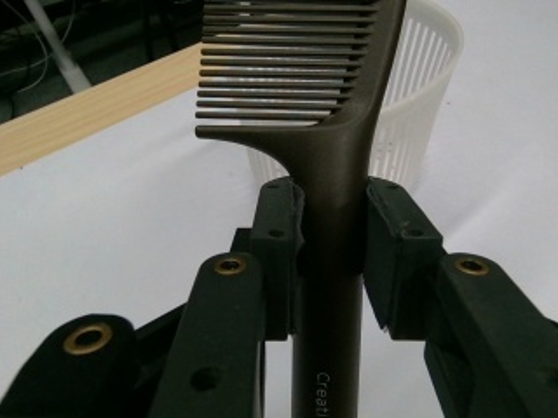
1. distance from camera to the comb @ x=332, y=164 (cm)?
Around 9.6 cm.
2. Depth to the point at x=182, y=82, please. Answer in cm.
Around 38.8 cm.
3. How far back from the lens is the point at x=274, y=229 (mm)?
Around 81 mm.
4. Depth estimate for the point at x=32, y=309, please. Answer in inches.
Around 9.0 in.
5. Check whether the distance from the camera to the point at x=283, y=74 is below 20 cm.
Yes.
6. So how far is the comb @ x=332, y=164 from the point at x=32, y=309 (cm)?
Around 21.6 cm.
